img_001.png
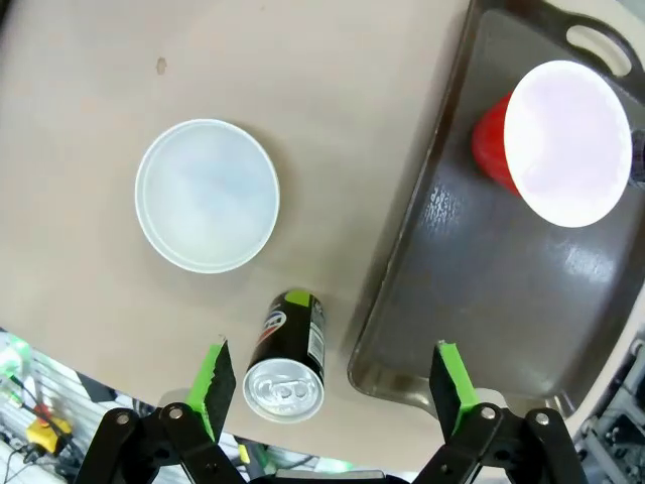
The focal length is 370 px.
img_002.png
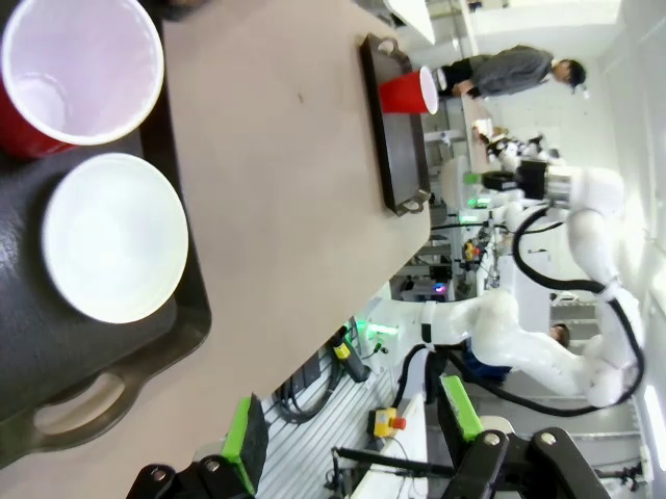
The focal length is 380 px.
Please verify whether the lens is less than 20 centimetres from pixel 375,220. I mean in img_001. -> No.
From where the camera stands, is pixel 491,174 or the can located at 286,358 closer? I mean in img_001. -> The can located at 286,358.
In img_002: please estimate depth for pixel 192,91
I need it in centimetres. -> 33.7 centimetres.
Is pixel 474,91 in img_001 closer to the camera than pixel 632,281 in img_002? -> Yes.
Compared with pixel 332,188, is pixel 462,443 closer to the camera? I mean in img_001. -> Yes.
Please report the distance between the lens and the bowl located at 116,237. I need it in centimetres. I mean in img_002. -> 26.3 centimetres.
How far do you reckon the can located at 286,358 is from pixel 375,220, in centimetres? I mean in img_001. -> 14.3 centimetres.
